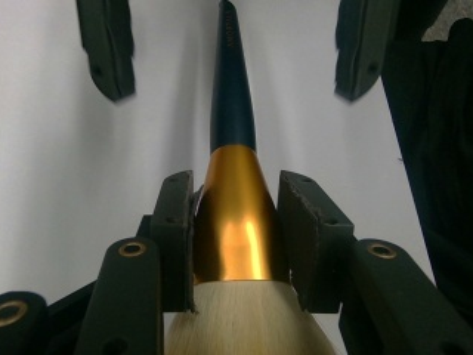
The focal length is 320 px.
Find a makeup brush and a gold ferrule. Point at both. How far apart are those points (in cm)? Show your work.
Makeup brush: pixel (249, 321), depth: about 6.3 cm
Gold ferrule: pixel (237, 240), depth: about 7.6 cm
Difference in the image plane: about 1.4 cm
Depth difference = 7.6 - 6.3 = 1.3 cm
Distance = sqrt(difference in the image plane^2 + depth difference^2) = sqrt(1.4^2 + 1.3^2) = 1.9 cm
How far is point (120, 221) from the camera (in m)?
0.187
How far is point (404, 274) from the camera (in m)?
0.058
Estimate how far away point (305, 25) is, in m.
0.223
